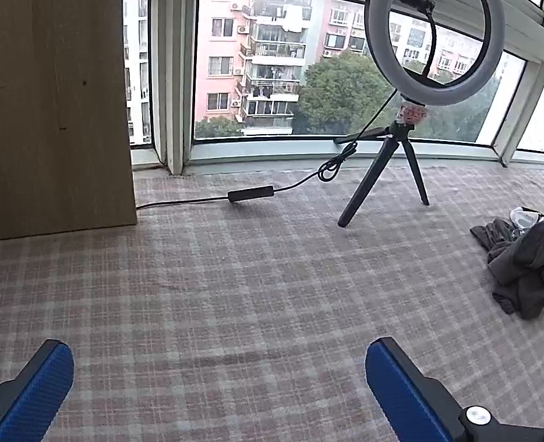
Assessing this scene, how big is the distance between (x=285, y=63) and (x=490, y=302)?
506 millimetres

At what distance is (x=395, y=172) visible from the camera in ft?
2.246

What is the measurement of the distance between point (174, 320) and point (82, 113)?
0.868 feet

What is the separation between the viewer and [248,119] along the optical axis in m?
0.628

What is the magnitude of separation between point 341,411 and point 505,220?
0.563 metres

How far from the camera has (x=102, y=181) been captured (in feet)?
1.386

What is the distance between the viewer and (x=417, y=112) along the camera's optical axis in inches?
18.72

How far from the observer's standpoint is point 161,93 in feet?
1.621

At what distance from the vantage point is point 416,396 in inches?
3.06

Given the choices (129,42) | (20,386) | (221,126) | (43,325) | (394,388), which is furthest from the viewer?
(221,126)

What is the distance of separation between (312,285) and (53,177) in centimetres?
35.8

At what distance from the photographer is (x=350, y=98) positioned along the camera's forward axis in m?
0.655

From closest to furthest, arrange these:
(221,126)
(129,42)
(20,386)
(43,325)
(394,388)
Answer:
(20,386)
(394,388)
(43,325)
(129,42)
(221,126)

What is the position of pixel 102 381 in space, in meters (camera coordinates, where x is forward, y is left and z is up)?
(0.301, 0.163, -0.160)

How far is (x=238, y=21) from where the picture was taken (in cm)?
49.4

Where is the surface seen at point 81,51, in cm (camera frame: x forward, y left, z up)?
(32.9, 20.6, 19.5)

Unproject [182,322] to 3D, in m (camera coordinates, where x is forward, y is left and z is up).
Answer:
(0.372, 0.097, -0.111)

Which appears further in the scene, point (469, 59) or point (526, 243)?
point (469, 59)

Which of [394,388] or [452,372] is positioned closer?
[394,388]

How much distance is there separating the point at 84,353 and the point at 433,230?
54.5 cm

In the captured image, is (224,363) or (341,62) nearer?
(224,363)

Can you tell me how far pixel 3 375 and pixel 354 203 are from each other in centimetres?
51.2

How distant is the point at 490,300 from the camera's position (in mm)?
469
